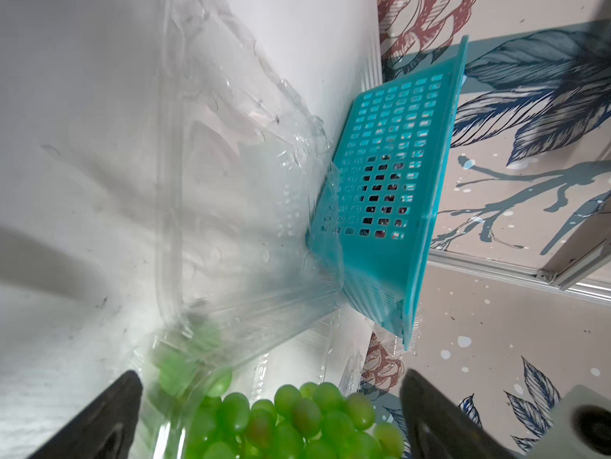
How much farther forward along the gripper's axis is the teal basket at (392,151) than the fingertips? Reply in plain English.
Looks like 19.3 cm.
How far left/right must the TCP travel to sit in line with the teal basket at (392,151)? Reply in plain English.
Close to 11.7 cm to the right.
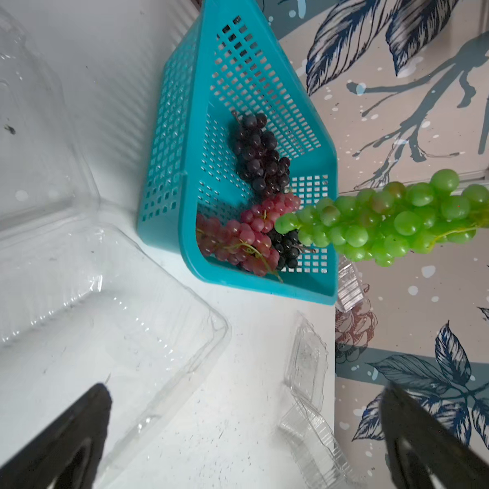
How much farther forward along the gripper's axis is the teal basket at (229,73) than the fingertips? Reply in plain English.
Looks like 31.3 cm.
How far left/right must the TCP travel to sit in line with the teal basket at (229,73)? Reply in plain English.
Close to 1.6 cm to the left.
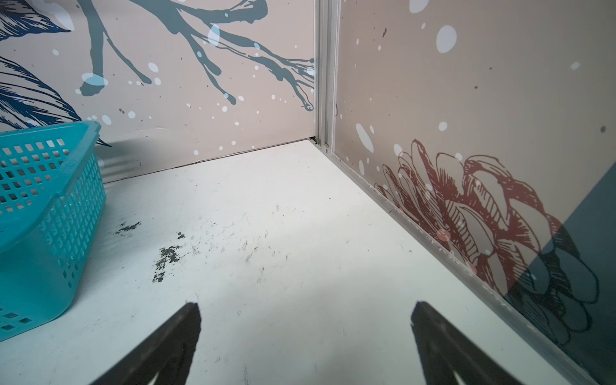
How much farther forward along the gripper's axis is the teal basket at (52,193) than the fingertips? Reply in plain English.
Looks like 9.2 cm.
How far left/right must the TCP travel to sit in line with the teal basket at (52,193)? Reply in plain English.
Close to 20.9 cm to the left.
